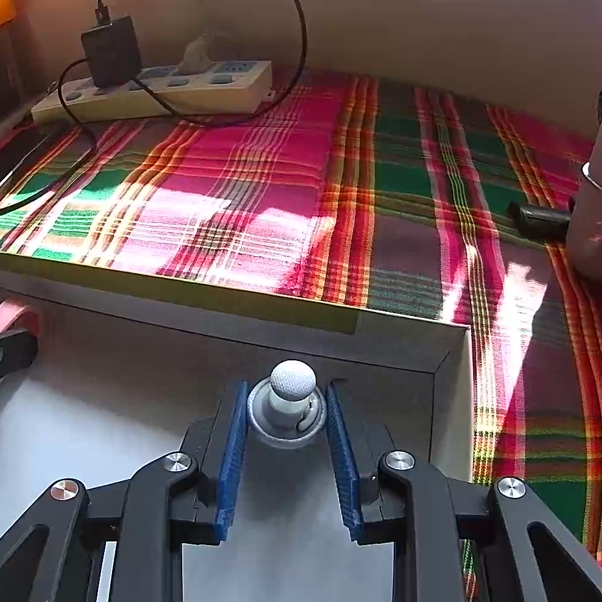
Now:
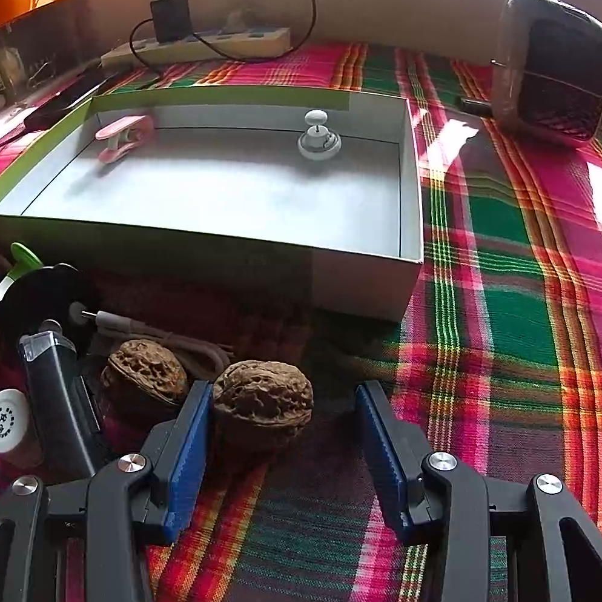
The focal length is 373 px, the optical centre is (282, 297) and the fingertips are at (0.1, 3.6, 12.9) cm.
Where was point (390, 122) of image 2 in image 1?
[424, 350]
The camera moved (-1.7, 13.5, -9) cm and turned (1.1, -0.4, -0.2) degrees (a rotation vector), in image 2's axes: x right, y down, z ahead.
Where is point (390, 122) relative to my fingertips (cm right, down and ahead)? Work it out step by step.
In image 1: (424, 350)
Lens distortion: too large to triangulate
Depth by eye ≈ 21.5 cm
Right of the camera ≈ 7.0 cm
Down from the camera ≈ -11.3 cm
From the fingertips = (right, down, depth) - fingertips = (7.0, -11.3, 21.5) - (0.1, 3.6, 12.9) = (6.9, -14.9, 8.6) cm
Between the fingers? no
